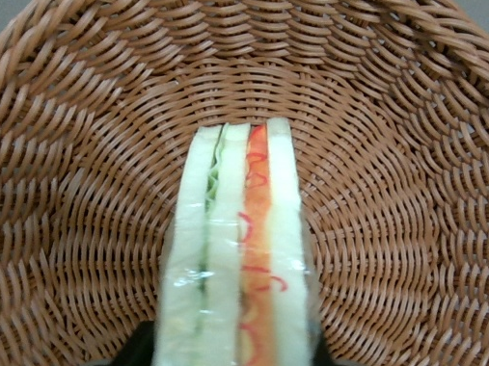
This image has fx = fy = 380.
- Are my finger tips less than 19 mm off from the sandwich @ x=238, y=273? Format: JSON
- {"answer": false}
